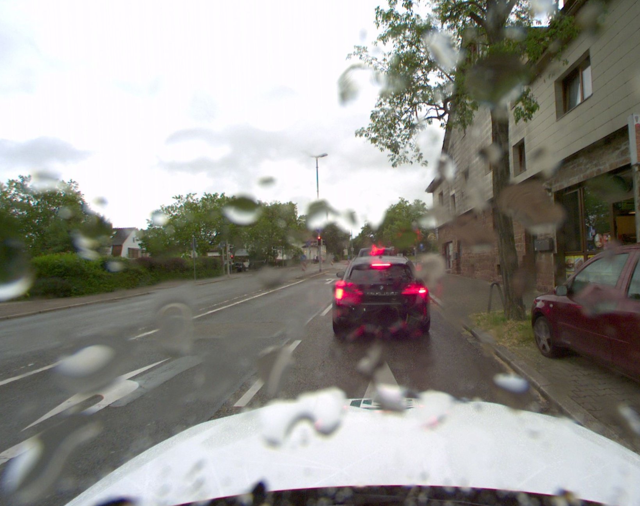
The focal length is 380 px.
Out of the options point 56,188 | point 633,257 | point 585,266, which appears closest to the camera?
point 633,257

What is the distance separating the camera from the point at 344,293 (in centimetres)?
672

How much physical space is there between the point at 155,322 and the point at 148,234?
5833 cm

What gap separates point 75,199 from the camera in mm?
60203

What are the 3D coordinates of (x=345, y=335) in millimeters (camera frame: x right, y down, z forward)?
(495, 1417, 6648)

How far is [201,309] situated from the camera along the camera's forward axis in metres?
11.5

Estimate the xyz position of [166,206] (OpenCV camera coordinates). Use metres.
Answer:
(-21.92, -6.78, 59.96)

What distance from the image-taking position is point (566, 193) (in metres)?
9.81

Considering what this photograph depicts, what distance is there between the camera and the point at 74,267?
20481 millimetres

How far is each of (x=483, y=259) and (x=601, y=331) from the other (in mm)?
13869

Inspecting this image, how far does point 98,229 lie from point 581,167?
1902 inches

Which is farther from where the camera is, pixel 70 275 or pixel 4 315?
pixel 70 275

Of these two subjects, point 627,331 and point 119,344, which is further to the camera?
point 119,344

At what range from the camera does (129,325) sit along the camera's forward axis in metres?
9.81

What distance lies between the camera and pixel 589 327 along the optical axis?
3.70 m

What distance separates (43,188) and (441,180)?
5490cm

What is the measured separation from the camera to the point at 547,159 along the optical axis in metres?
10.0

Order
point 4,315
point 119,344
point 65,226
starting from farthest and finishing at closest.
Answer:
1. point 65,226
2. point 4,315
3. point 119,344

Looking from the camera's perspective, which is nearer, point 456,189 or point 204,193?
point 456,189

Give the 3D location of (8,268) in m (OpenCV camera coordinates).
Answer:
(-14.49, 0.74, 20.52)

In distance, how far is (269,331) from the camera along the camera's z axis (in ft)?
26.1

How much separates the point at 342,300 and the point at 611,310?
4.21 metres

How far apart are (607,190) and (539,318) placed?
17.4 ft
